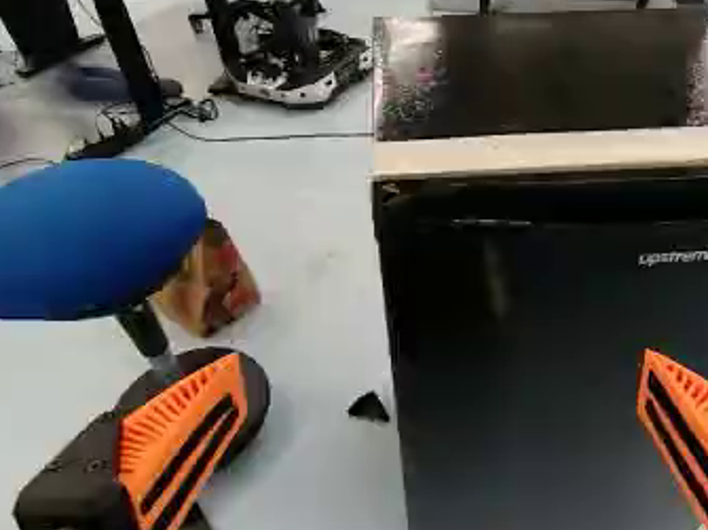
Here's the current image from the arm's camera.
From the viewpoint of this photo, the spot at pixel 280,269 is 148 cm away.
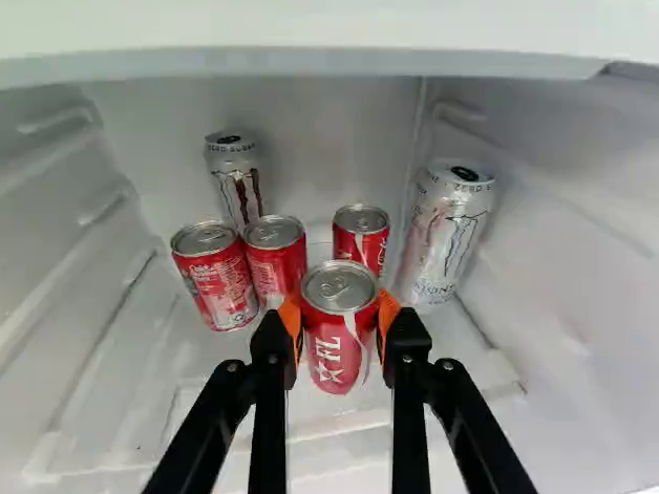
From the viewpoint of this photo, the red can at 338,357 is 17 cm away.
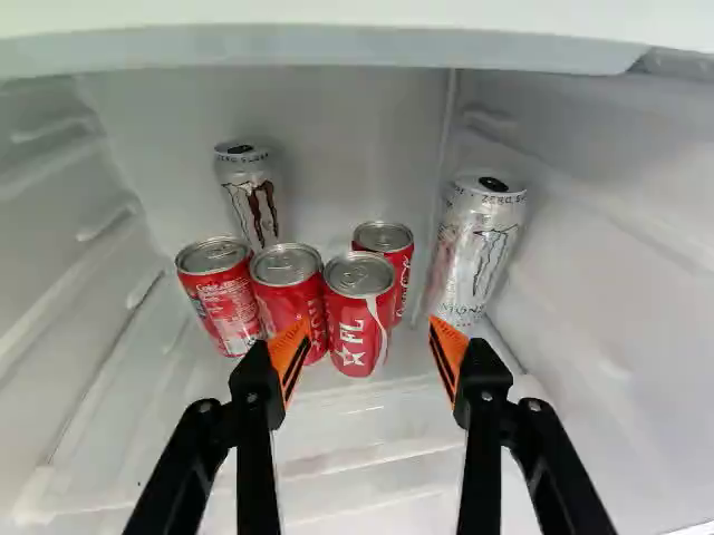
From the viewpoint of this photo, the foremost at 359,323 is 20 cm away.
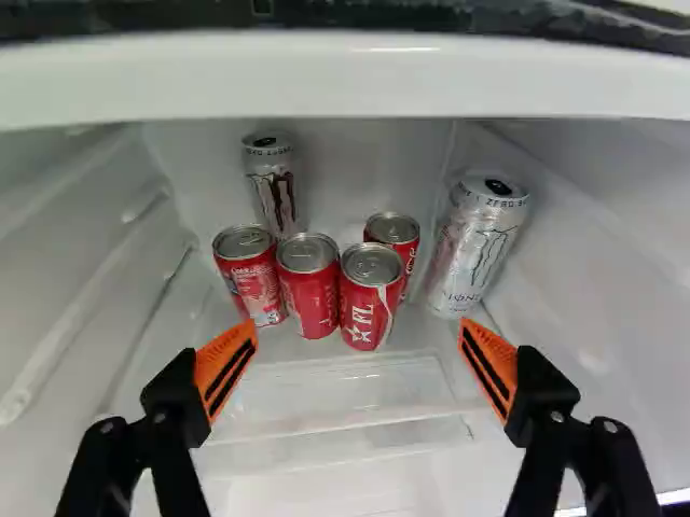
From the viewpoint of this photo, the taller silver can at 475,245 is 23 cm away.
